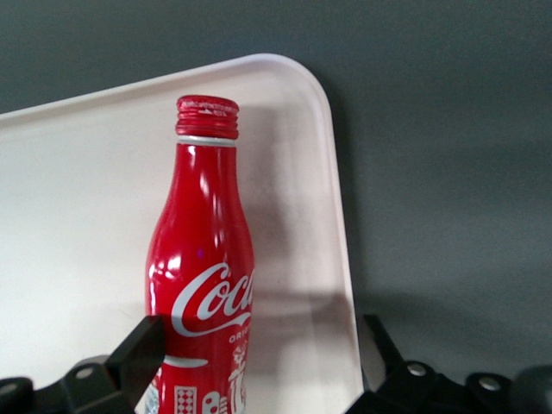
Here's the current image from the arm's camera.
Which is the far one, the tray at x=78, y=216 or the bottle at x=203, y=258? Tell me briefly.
I'd go with the tray.
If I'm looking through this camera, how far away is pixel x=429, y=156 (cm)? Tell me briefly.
Its depth is about 16 cm.
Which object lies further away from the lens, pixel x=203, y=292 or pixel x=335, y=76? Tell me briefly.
That's pixel x=335, y=76.
